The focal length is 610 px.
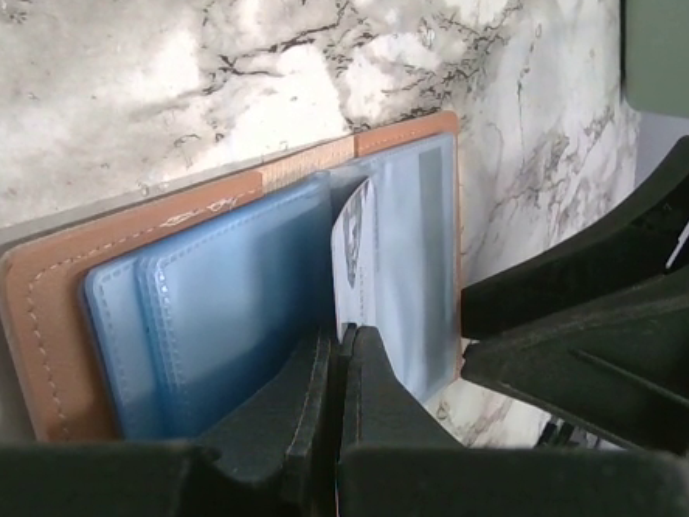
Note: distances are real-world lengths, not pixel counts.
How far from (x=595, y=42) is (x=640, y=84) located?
10.8 cm

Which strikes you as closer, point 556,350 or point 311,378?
point 311,378

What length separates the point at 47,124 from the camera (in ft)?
0.32

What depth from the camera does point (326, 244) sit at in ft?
0.50

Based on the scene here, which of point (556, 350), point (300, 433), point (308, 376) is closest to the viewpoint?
point (300, 433)

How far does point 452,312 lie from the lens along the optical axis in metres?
0.22

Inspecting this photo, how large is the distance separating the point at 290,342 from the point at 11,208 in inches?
2.74

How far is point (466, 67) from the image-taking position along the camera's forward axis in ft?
0.74

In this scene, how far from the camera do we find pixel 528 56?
0.28 meters

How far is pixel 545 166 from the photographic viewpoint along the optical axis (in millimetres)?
337

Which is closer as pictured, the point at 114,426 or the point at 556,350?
the point at 114,426

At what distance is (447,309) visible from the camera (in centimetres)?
22.0

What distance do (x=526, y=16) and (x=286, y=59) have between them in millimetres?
177

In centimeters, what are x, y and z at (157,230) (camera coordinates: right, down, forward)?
(-3.4, -0.5, 11.3)

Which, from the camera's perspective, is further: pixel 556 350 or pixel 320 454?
pixel 556 350

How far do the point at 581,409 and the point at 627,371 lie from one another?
2.0cm

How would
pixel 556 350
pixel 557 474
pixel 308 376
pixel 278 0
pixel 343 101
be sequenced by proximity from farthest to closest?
pixel 556 350 > pixel 343 101 > pixel 278 0 > pixel 308 376 > pixel 557 474

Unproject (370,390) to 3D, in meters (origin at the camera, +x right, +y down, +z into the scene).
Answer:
(0.004, 0.022, 0.101)

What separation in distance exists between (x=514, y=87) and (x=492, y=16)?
4.3cm

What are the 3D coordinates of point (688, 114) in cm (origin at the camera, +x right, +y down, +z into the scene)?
(27.0, -11.4, 46.4)

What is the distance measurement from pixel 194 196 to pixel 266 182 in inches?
0.87

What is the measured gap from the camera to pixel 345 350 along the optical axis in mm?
137

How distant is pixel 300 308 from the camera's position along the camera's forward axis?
14.7cm
